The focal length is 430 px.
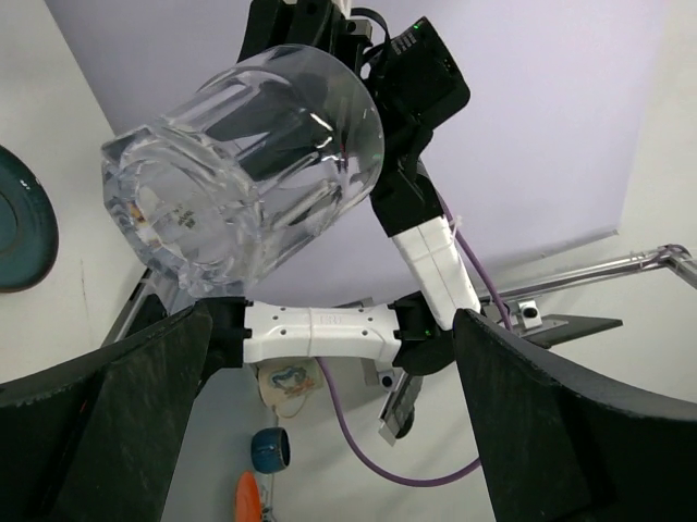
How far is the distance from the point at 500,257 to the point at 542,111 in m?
0.306

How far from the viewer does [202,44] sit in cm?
60.2

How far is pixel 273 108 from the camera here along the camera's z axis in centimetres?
14.6

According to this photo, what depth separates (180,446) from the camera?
12.5 centimetres

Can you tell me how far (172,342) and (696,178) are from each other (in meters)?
1.114

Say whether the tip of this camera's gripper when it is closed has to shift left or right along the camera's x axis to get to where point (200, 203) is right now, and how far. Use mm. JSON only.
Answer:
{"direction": "left", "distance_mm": 38}

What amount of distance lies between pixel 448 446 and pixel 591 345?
537 mm

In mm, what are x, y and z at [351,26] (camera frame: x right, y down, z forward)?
(3, -143, 255)

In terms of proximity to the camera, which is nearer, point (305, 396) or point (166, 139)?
point (166, 139)

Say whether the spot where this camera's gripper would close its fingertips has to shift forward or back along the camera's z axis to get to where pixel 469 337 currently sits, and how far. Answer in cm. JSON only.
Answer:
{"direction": "back", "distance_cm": 1.9}

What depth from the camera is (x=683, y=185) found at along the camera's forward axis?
2.920ft

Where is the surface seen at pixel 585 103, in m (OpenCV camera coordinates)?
(0.420, -0.282, 0.742)

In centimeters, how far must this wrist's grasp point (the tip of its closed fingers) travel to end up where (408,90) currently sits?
22.4

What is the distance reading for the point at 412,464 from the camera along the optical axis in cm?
137.9

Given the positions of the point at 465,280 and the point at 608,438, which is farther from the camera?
the point at 465,280

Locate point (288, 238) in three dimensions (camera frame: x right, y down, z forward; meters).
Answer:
(-0.020, -0.009, 0.146)

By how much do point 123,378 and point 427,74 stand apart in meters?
0.288

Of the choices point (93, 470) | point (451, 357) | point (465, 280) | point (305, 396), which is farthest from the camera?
point (305, 396)

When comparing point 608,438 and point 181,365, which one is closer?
point 608,438

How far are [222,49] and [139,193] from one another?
0.569m

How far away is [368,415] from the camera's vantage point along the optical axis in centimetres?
123.7

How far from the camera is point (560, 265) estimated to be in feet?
3.130

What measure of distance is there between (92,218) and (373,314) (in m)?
0.368

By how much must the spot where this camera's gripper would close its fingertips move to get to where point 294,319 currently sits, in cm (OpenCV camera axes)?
(-5.8, 5.0, 37.2)

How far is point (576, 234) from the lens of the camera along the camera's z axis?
0.911 meters

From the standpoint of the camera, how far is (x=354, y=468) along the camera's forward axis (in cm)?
134.9

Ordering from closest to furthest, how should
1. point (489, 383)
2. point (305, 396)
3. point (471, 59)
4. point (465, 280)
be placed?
point (489, 383) < point (465, 280) < point (471, 59) < point (305, 396)
